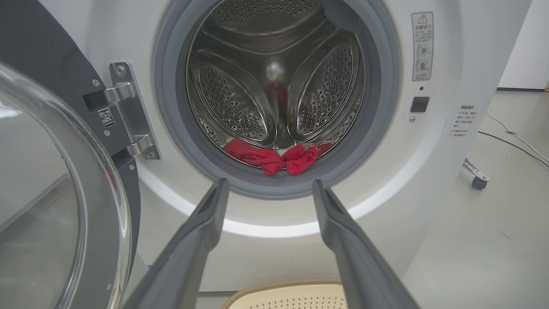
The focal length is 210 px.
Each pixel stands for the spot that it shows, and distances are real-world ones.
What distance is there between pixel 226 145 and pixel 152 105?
16.4 cm

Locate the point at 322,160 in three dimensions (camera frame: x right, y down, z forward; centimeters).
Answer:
(8.4, 2.1, 36.4)

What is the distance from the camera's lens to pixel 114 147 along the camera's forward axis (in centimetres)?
25.3

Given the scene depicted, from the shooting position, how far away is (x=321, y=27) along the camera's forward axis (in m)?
0.475

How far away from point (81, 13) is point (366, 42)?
1.035 feet

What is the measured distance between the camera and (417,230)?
0.375m

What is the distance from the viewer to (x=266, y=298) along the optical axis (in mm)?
375

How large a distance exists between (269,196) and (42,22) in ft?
1.066

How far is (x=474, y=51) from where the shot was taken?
0.765 ft

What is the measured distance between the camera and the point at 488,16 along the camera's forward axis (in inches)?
8.52

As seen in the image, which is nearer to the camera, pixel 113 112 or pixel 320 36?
pixel 113 112

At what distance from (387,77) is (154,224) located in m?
0.423

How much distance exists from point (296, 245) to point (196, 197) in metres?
0.200

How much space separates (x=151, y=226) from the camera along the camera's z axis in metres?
0.366

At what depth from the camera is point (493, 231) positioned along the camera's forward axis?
0.639m

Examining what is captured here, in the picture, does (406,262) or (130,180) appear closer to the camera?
(130,180)

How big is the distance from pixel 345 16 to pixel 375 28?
0.039 metres

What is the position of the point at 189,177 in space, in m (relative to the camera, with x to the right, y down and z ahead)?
(-0.134, 0.047, 0.339)

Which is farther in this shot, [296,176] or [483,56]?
[296,176]

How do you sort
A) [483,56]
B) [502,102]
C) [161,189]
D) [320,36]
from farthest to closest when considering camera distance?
[502,102] > [320,36] > [161,189] > [483,56]

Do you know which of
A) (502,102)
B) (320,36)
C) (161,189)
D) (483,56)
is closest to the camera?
(483,56)

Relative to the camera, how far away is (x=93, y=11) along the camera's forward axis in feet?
0.693

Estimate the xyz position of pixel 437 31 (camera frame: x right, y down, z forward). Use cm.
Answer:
(19.0, -13.5, 23.7)
